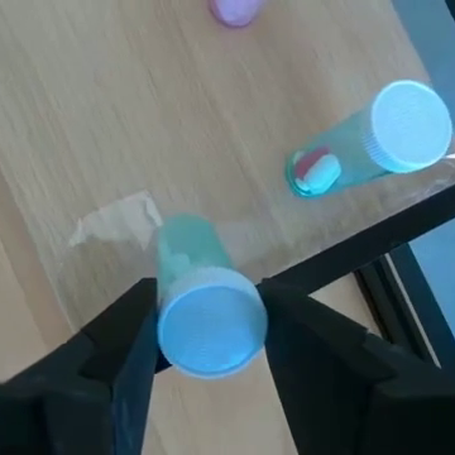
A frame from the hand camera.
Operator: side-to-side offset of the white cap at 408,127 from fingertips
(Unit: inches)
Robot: 2.4 inches right
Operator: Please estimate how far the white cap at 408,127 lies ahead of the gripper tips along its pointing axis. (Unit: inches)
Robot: ~1.1 inches
